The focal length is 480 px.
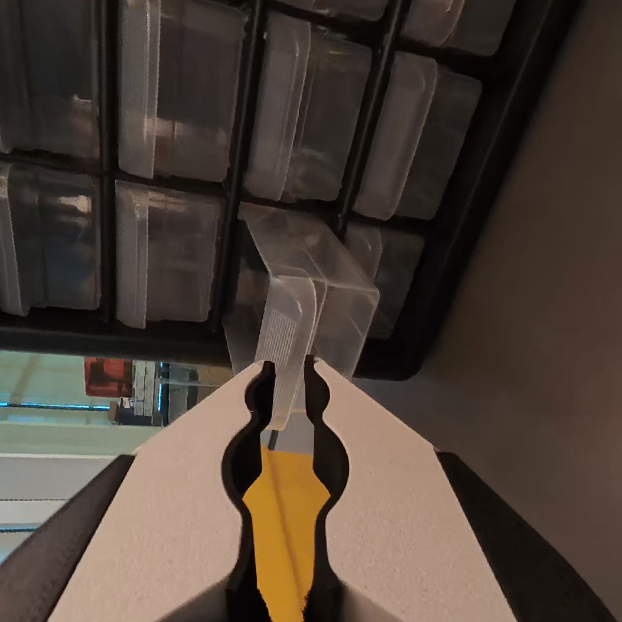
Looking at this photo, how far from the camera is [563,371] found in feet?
0.546

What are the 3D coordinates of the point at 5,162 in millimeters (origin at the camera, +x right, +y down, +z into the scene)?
(-105, -47, 173)

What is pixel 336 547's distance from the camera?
0.228ft

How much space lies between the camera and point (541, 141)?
20.1cm

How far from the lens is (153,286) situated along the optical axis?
204 millimetres

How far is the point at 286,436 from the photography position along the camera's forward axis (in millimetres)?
479

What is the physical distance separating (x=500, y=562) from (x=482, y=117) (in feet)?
0.595

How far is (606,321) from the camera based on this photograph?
6.13 inches

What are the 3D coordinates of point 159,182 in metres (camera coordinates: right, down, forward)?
(-0.058, -0.044, 0.190)

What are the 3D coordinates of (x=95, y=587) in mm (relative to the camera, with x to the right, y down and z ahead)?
(-32, 41, 62)

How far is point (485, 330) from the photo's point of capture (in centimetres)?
21.0

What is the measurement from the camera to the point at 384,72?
193mm

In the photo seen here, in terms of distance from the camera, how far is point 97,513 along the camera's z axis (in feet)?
0.247
